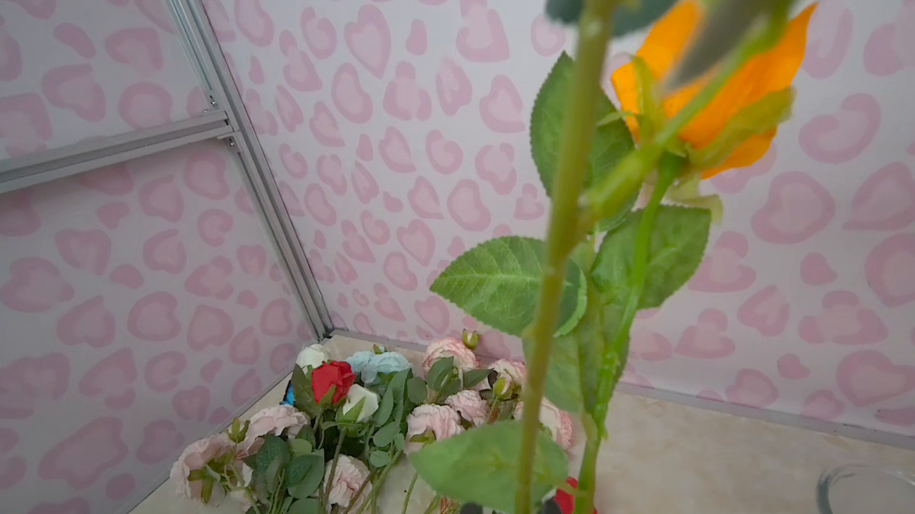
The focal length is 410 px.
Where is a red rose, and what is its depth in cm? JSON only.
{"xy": [334, 375], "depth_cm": 52.5}
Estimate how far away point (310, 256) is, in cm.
78.8
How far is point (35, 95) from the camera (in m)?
0.49
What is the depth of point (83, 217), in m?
0.53
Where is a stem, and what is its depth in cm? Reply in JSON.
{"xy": [572, 164], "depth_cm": 6.2}
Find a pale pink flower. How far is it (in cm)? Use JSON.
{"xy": [431, 418], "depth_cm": 49.2}
